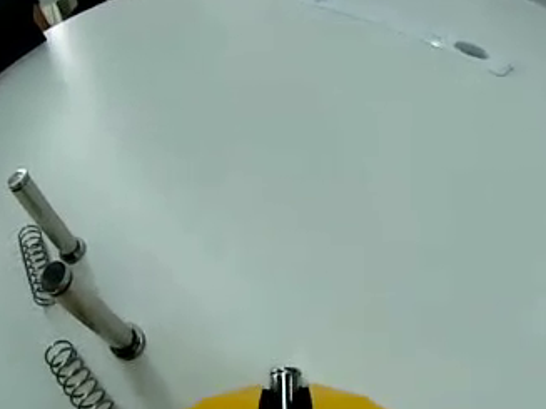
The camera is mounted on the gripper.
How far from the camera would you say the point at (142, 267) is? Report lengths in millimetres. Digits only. 162
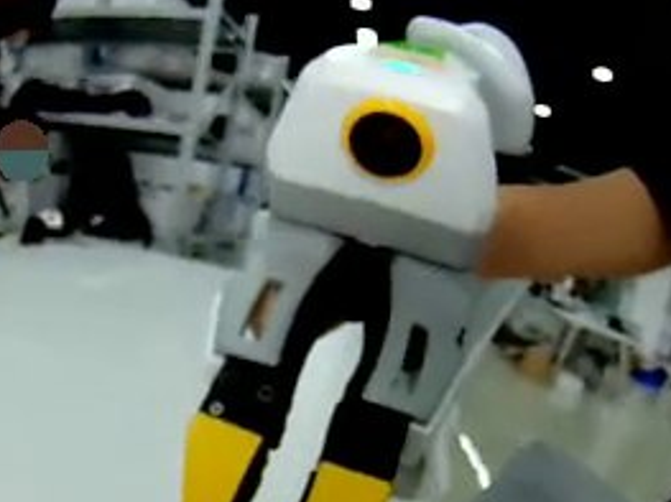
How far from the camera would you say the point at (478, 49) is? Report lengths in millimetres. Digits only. 173
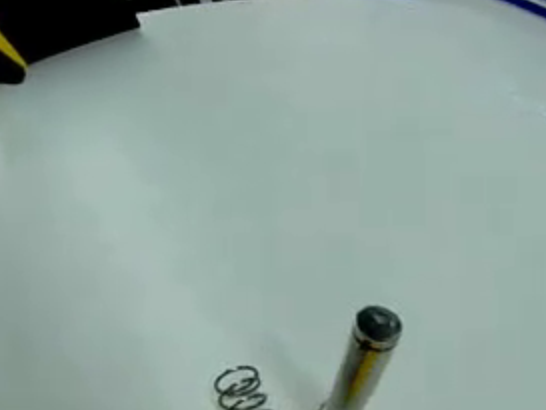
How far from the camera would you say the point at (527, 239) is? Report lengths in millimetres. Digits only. 208
